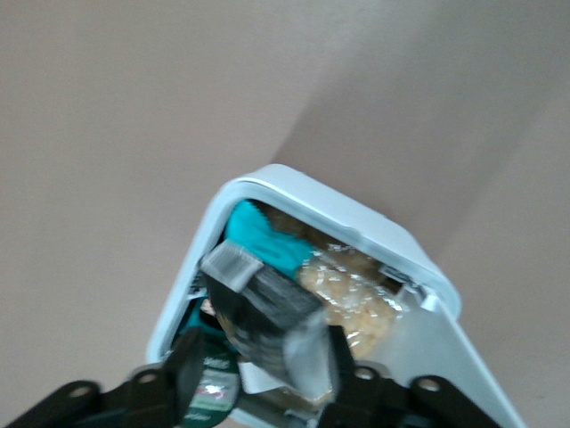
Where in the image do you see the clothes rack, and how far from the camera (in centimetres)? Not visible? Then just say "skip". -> skip
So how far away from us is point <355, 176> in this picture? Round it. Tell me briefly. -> Point <355, 176> sits 29cm from the camera.
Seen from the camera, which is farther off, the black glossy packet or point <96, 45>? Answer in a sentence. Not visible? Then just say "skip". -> Seen from the camera, of the black glossy packet and point <96, 45> the further one is point <96, 45>.
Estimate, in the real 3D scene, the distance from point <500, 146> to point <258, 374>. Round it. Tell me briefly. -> The estimated distance from point <258, 374> to point <500, 146> is 24cm.
